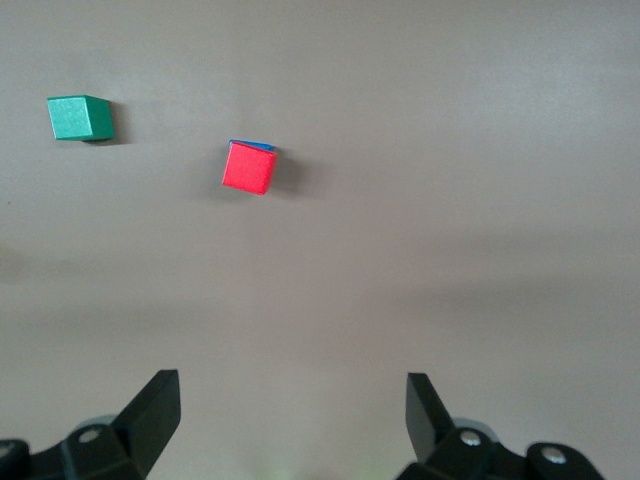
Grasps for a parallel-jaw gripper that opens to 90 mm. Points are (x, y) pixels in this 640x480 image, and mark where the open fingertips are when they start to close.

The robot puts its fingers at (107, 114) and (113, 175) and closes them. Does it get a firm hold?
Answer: No

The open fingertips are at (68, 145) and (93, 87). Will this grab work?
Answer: Yes

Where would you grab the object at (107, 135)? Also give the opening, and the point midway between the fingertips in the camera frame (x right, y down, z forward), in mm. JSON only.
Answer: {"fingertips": [[77, 91], [92, 148]], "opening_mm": 72, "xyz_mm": [-308, -157, 497]}

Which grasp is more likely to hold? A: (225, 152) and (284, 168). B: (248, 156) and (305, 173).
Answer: A

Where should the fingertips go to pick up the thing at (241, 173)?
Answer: [[224, 159], [281, 176]]

